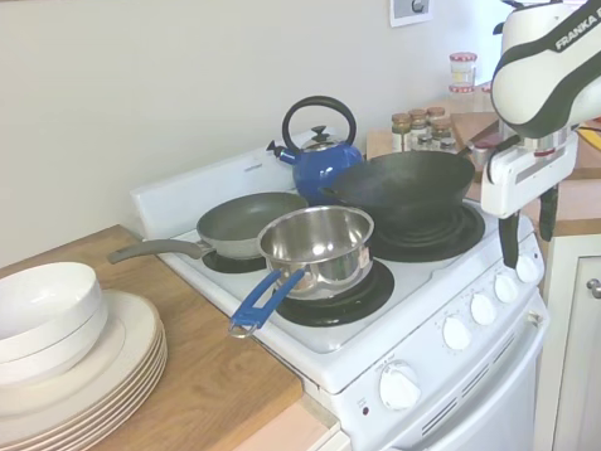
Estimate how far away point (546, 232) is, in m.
0.74
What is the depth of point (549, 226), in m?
0.73
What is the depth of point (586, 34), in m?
0.43
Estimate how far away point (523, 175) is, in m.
0.64
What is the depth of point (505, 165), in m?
0.60
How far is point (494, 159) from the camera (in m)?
0.61
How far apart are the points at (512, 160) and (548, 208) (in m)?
0.16
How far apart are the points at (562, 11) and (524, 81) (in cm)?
14.1
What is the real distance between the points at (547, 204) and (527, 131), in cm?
25.0
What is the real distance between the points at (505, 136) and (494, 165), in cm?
6.0
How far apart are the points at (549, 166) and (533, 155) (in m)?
0.06
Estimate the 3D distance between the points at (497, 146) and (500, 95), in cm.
10.7
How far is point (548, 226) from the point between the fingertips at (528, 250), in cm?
4.8
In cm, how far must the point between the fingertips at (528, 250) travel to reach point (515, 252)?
5.8
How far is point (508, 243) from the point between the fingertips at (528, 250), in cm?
6.4
